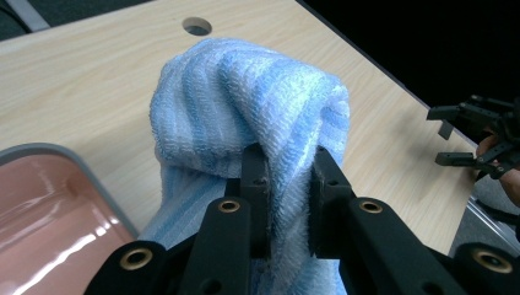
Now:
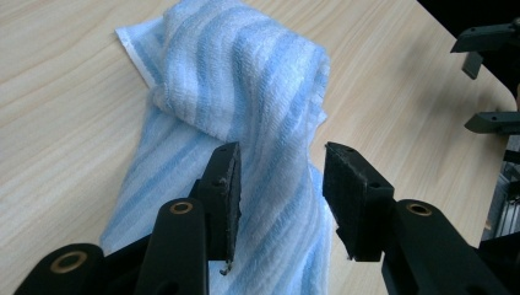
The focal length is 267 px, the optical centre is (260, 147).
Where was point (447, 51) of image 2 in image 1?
[424, 119]
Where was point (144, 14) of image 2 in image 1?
hidden
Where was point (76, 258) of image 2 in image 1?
on the gripper
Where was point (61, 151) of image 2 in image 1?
hidden
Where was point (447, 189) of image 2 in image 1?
[427, 206]
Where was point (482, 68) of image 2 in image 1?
[453, 133]
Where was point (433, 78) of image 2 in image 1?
[417, 137]
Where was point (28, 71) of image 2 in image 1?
hidden
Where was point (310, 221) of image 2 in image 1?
hidden
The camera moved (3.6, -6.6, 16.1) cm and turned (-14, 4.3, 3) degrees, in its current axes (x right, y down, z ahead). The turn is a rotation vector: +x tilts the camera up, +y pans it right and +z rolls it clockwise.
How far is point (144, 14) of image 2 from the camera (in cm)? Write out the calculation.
Match in image 1: hidden, so can't triangulate
Estimated depth ≈ 21.2 cm
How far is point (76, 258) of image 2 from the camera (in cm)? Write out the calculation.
Match in image 1: it moves with the camera, so can't triangulate
Estimated depth ≈ 5.5 cm
